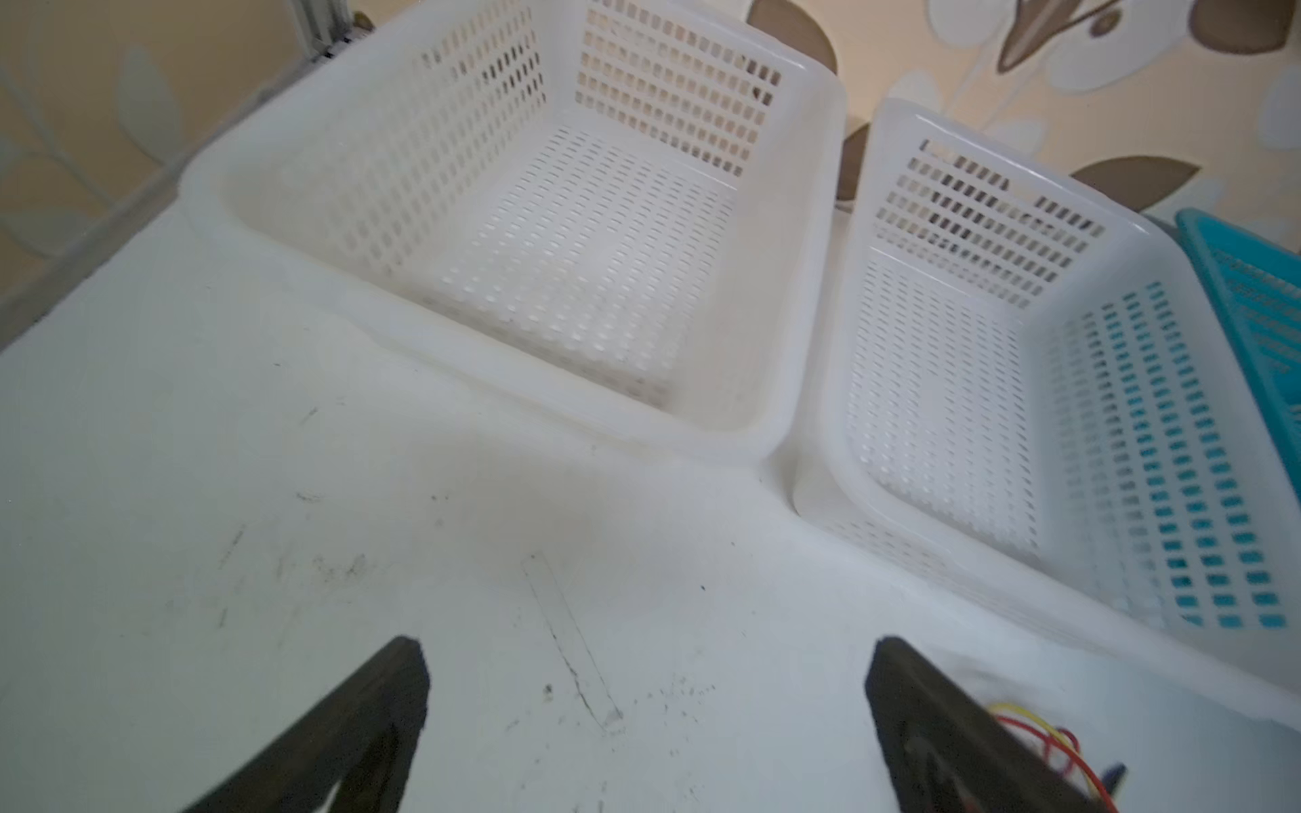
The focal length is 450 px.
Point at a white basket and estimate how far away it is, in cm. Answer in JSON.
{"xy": [544, 181], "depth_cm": 37.1}
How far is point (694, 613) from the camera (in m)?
0.248
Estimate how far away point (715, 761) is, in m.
0.219
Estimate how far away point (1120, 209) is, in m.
0.361
